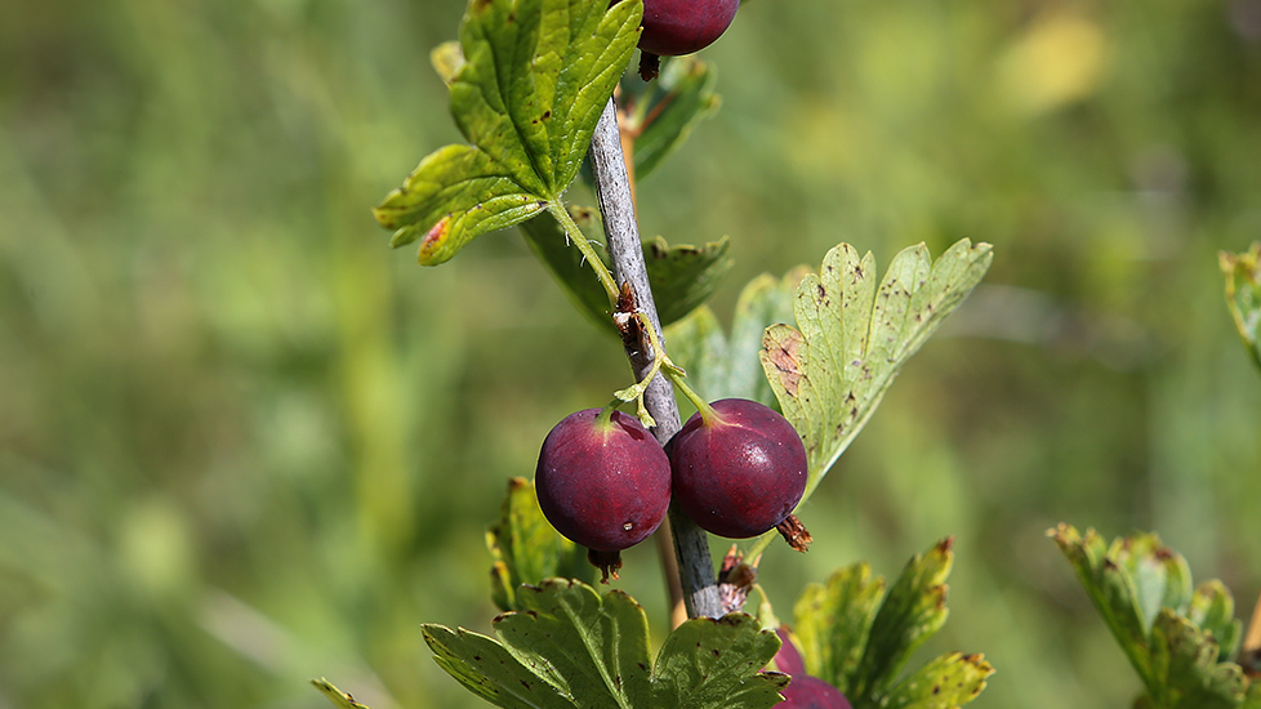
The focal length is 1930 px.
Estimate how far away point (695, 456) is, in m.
0.164
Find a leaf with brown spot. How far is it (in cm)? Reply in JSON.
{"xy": [881, 678], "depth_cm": 20.0}
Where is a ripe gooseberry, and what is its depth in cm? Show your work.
Position in the image: (602, 482)
Edge pixels: (582, 410), (618, 570)
Apparent span = sqrt((618 - 582)**2 + (570 - 410)**2) = 164 px
True span ~ 1.4 cm
Depth = focal length * true span / apparent span = 1930 * 1.4 / 164 = 16.5 cm
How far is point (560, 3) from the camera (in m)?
0.154
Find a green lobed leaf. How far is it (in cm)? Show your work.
Position in the image: (610, 677)
Edge pixels: (437, 659), (780, 691)
Apparent span = sqrt((780 - 437)**2 + (691 - 659)**2) = 344 px
True span ~ 2.9 cm
Depth = focal length * true span / apparent span = 1930 * 2.9 / 344 = 16.3 cm
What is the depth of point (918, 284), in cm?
18.2
